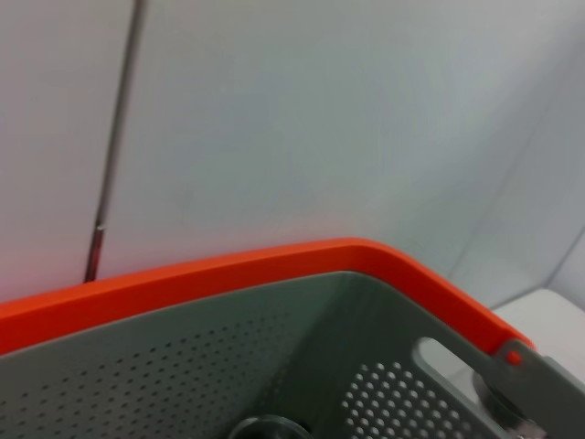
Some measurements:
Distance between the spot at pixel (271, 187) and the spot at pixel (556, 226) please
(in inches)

approx 21.2 inches

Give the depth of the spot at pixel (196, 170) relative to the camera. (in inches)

Its depth is about 11.3 inches.

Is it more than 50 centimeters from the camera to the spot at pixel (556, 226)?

Yes.

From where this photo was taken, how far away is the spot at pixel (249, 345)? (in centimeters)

Roughly 38.0 centimeters.

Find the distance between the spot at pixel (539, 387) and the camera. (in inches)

13.4 inches from the camera.

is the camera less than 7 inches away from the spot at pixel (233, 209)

No.

